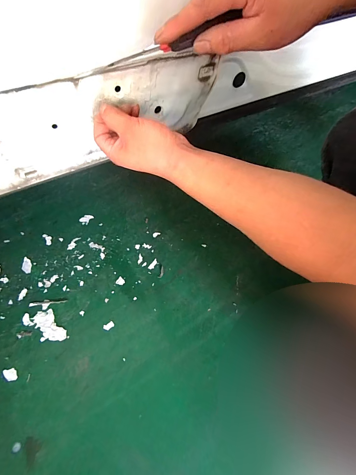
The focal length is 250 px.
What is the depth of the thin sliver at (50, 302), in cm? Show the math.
Endpoints: (28, 305), (66, 299)
True size ~ 10.4 cm
Apparent size = sqrt((66 - 28)**2 + (305 - 299)**2) = 38 px
Distance = focal length * true size / apparent size = 250 * 10.4 / 38 = 68.4 cm
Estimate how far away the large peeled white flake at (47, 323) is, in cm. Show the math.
Endpoints: (22, 317), (67, 336)
True size ~ 12.6 cm
Apparent size = sqrt((67 - 22)**2 + (336 - 317)**2) = 49 px
Distance = focal length * true size / apparent size = 250 * 12.6 / 49 = 64.3 cm
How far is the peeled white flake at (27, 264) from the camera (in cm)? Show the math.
Endpoints: (29, 258), (25, 273)
True size ~ 4.6 cm
Apparent size = sqrt((29 - 25)**2 + (273 - 258)**2) = 16 px
Distance = focal length * true size / apparent size = 250 * 4.6 / 16 = 71.9 cm
